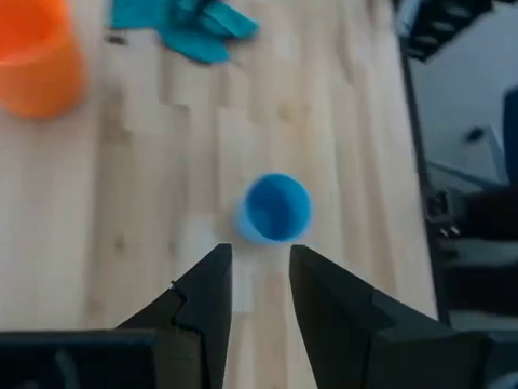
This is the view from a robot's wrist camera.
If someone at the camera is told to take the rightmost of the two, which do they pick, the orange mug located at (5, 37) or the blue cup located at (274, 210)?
the blue cup
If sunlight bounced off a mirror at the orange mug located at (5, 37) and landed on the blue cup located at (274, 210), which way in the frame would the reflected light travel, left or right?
right
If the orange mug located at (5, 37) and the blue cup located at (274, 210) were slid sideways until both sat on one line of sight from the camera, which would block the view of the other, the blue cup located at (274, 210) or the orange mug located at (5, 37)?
the orange mug
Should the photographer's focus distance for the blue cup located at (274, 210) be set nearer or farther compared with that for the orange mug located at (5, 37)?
farther
